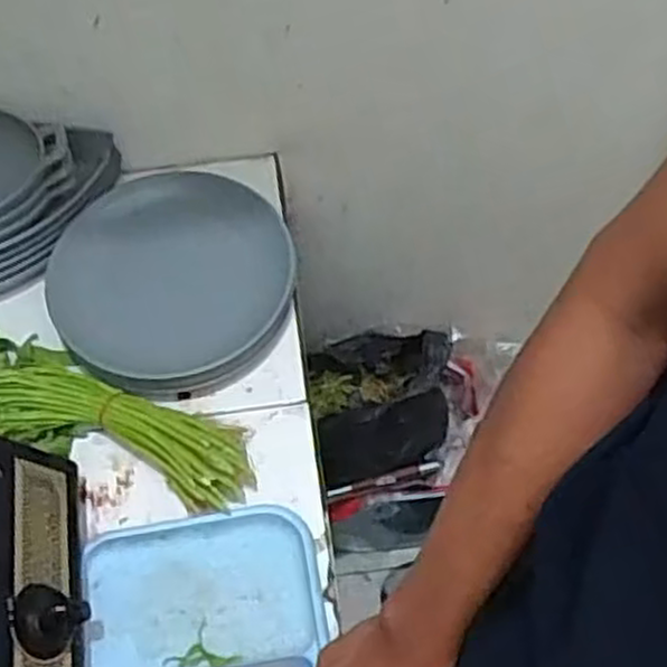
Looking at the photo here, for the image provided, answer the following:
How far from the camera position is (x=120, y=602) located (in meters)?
0.677

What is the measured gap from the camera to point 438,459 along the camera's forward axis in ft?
3.944

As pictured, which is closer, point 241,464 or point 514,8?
point 241,464

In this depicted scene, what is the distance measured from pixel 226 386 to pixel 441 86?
1.274 feet

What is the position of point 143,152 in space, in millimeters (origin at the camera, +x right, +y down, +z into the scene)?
(-196, -186, 901)

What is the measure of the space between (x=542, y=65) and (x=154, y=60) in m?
0.401

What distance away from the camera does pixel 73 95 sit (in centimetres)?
83.9

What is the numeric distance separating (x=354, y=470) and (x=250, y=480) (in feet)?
1.465

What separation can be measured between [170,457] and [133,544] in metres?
0.077

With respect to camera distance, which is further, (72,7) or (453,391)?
(453,391)

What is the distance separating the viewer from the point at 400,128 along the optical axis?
948mm

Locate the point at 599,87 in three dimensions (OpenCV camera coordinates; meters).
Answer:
(0.294, -0.270, 0.978)

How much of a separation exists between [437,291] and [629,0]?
0.447m

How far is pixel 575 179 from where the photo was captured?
1.108m

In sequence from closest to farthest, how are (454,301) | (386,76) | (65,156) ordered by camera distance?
1. (65,156)
2. (386,76)
3. (454,301)

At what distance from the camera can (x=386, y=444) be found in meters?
1.130

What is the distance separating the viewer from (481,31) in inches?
33.47

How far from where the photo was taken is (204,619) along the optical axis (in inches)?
26.48

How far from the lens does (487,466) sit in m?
0.478

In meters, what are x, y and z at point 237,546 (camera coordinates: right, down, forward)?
(-0.078, 0.175, 0.695)

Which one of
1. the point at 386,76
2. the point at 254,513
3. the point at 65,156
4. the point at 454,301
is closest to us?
the point at 254,513

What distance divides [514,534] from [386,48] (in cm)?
52.8

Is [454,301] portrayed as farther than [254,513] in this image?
Yes
